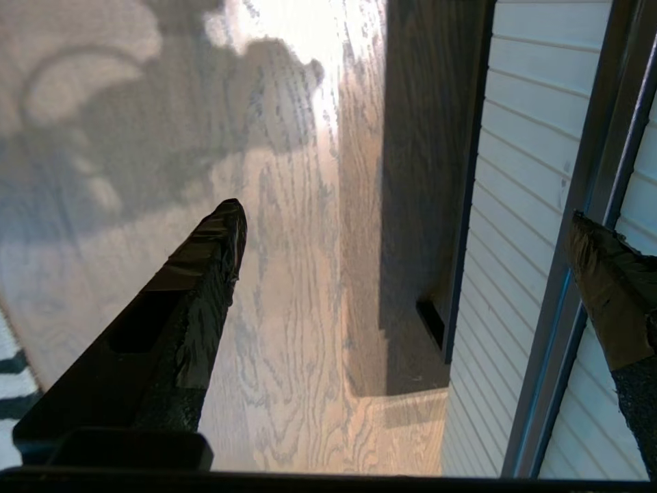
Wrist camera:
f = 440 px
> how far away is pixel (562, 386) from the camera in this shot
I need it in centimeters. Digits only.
24.1
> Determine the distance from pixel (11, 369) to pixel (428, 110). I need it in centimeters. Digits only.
51.7
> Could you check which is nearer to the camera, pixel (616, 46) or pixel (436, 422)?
pixel (616, 46)
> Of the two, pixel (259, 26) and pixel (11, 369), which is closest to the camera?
pixel (259, 26)
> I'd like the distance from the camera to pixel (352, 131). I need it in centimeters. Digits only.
43.4
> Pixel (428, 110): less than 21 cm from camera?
no
